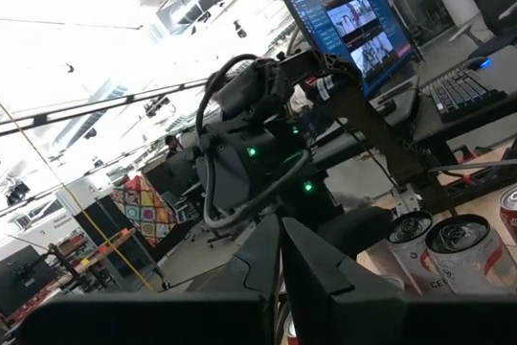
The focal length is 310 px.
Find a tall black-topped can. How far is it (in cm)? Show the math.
Pixel: (469, 252)
Edges: (447, 281), (505, 246)
Span in pixels = sqrt((505 - 447)^2 + (281 - 246)^2) = 68 px
Physical span: about 5.5 cm
Depth = focal length * physical span / span in pixels = 310 * 5.5 / 68 = 25.1 cm
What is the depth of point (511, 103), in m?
0.81
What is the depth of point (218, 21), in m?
4.80
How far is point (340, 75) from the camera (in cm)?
49.9
